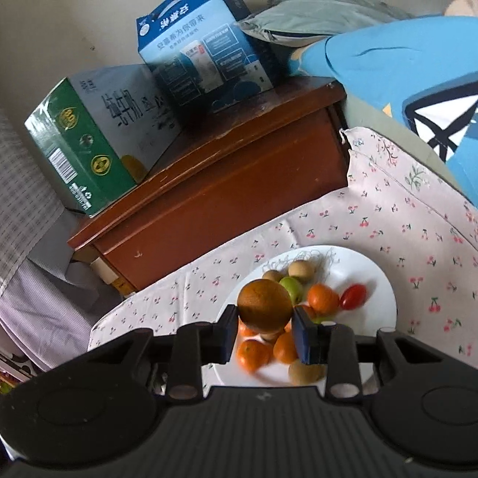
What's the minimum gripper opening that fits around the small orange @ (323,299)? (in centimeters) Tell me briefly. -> Probably around 3.5 cm.
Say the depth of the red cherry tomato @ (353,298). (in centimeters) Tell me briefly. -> The depth is 25.7 cm.
